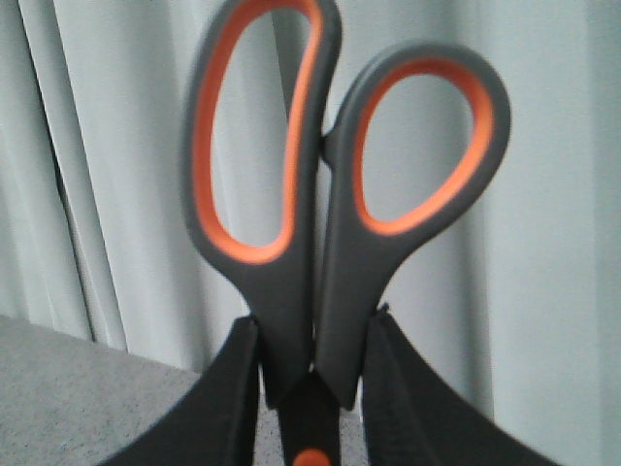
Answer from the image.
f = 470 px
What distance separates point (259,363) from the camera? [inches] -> 3.8 in or so.
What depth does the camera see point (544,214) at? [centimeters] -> About 31.1 cm from the camera.
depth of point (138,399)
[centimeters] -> It's about 48.4 cm away.
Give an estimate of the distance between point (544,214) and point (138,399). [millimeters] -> It comes to 413 mm.
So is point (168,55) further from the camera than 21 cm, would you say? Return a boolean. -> true
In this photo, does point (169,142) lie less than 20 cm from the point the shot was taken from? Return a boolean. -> false
